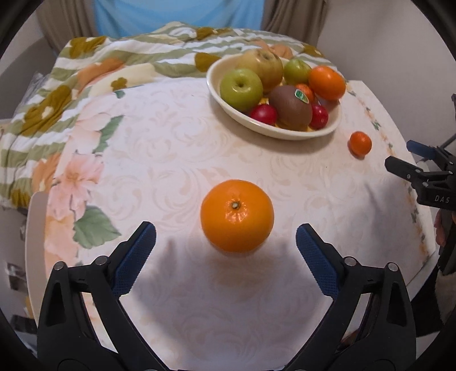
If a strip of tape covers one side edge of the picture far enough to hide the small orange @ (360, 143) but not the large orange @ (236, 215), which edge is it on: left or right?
right

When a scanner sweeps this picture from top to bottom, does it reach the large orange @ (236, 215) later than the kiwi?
yes

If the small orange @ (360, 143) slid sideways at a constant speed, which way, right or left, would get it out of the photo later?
left

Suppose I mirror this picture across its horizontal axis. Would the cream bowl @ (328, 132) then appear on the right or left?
right

